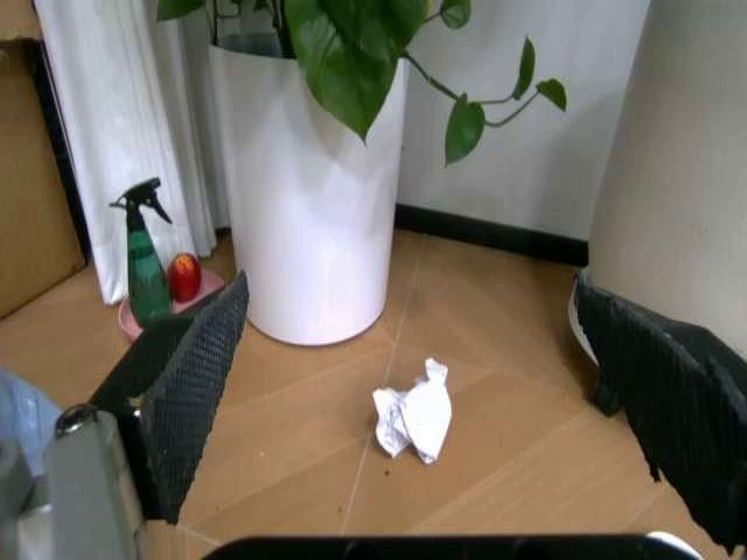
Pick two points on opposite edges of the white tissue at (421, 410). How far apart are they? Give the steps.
Physical size ≈ 11.9 cm
Edges: (378, 414), (450, 409)
Size in pixels = √((450 - 378)² + (414 - 409)²) = 72 px
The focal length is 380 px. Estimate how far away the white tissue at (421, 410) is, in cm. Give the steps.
Distance from the camera = focal length × physical size / size in pixels = 380 × 11.9 / 72 = 62.8 cm
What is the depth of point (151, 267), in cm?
74.7
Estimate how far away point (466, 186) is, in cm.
108.6
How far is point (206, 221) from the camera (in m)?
0.970
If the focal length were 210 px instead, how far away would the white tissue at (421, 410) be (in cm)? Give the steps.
Distance from the camera = focal length × physical size / size in pixels = 210 × 11.9 / 72 = 34.7 cm
